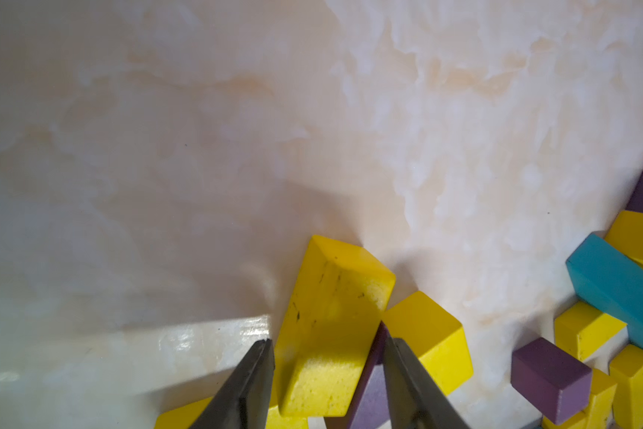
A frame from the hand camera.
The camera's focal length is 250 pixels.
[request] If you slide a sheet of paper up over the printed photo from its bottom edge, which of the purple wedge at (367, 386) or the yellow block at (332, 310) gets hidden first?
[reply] the purple wedge
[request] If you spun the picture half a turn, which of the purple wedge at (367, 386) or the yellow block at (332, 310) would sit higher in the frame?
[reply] the purple wedge
